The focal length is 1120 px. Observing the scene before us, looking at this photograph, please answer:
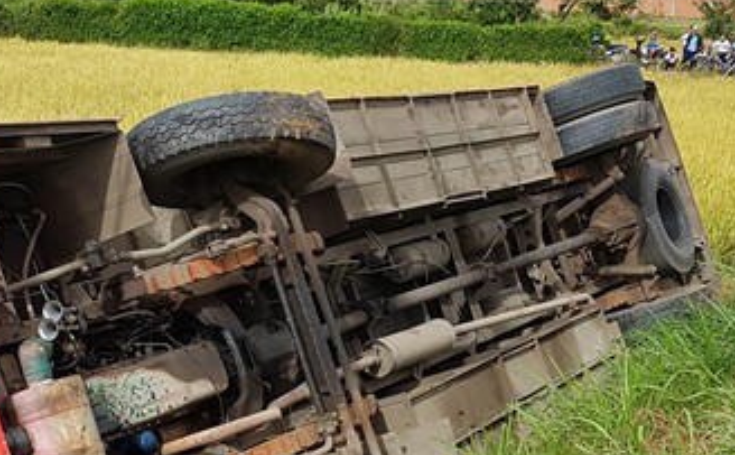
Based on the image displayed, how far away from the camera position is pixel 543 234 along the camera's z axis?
6427 mm

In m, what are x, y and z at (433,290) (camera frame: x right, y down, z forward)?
(0.29, 0.28, 5.09)

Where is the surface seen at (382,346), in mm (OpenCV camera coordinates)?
(56, 468, 4417)

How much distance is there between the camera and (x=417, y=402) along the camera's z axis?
431 cm

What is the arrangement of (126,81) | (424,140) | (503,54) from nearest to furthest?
1. (424,140)
2. (126,81)
3. (503,54)

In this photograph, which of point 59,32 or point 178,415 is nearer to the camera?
point 178,415

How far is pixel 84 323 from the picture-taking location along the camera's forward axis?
149 inches

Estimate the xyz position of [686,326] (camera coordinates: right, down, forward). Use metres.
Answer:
(1.37, 0.43, 5.02)

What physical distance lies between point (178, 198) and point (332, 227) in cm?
92

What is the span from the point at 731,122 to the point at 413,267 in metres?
12.5

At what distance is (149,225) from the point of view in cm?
414

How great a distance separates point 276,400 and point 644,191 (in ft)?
11.2

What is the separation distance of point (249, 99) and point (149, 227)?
704 millimetres

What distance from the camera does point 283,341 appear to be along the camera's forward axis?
4.38 metres

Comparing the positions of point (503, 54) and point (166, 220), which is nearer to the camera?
point (166, 220)

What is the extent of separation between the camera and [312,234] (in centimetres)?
418

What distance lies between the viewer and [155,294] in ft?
13.0

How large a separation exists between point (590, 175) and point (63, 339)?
12.6 feet

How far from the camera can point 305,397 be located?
160 inches

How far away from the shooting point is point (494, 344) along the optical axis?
5.27m

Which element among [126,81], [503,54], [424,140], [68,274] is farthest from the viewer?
[503,54]

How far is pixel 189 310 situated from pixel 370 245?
1.11m

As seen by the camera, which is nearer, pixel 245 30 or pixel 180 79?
pixel 180 79
